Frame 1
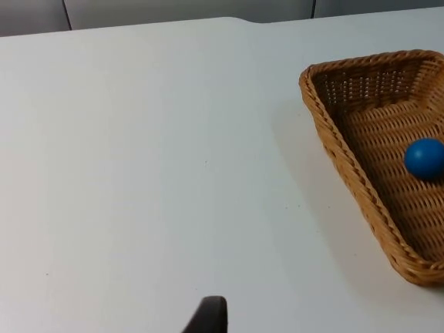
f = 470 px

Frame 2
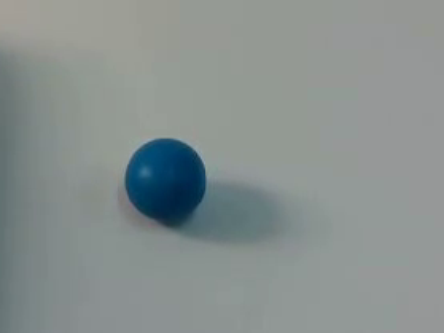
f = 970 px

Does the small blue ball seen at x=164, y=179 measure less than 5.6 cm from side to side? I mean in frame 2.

Yes.

